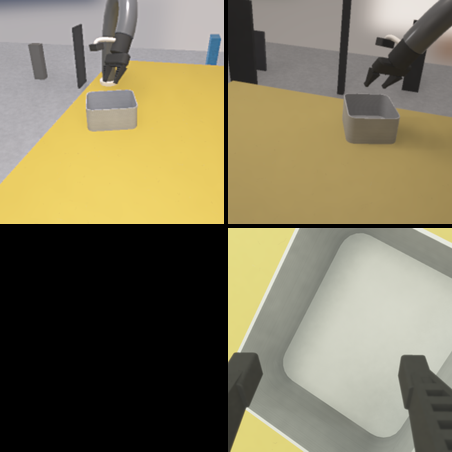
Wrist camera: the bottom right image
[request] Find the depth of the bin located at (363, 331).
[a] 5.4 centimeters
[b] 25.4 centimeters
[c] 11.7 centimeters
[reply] [b]
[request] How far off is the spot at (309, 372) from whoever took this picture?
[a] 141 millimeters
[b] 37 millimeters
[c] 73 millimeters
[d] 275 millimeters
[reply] [d]
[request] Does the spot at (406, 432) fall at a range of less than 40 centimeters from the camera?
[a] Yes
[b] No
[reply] [a]
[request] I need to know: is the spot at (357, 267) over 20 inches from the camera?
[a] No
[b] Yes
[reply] [a]
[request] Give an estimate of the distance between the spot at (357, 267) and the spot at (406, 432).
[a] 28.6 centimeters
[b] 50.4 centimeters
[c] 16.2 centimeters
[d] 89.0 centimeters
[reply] [c]
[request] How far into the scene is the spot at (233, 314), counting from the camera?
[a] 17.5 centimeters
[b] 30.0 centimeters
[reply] [b]
